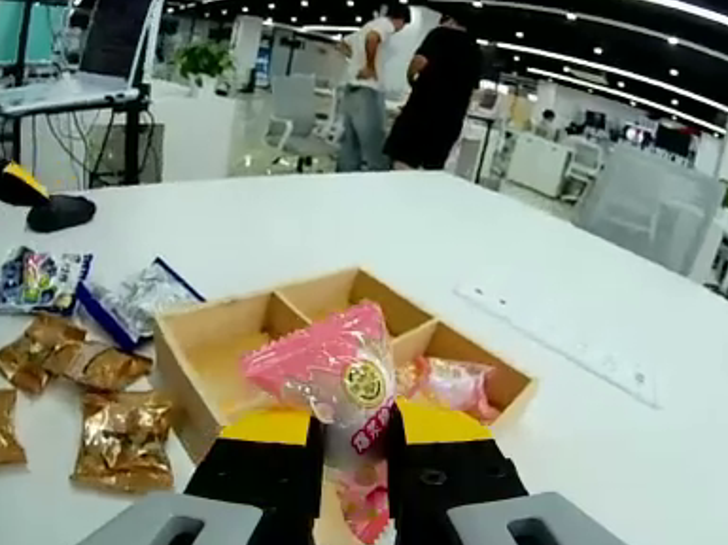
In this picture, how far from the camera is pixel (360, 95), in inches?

113.3

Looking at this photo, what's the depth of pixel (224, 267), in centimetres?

42.7

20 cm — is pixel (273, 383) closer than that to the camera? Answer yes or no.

yes

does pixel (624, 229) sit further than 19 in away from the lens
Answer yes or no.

yes

